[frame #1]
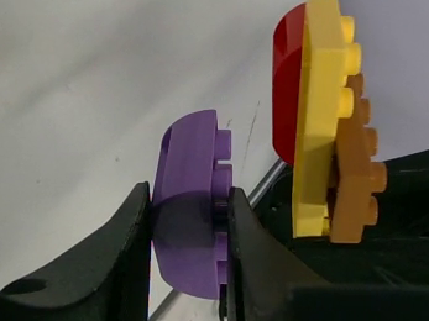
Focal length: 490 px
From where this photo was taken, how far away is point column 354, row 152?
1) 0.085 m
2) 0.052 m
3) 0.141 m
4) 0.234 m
3
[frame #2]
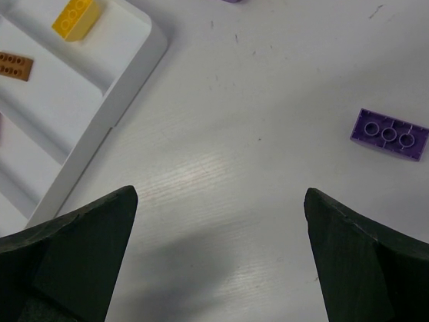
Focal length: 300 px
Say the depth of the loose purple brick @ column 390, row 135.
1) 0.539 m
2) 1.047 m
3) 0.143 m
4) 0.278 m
4
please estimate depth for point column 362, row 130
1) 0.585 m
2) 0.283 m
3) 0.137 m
2
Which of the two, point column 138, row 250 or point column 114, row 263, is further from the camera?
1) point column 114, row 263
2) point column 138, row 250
2
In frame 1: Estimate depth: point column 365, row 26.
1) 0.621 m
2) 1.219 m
1
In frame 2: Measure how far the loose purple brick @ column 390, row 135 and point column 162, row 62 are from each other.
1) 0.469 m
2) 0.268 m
2
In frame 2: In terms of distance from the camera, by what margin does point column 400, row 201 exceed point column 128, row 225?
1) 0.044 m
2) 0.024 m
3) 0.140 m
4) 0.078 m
3
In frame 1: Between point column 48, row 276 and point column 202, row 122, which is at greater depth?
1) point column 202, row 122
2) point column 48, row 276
1
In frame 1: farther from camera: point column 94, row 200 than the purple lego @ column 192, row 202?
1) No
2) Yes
2
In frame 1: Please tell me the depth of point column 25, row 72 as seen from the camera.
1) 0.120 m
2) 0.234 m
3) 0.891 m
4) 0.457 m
2
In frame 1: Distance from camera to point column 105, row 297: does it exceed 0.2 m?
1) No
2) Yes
1
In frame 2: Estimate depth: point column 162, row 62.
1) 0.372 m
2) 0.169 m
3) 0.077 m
1
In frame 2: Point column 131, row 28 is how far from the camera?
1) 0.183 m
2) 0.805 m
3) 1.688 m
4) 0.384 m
4
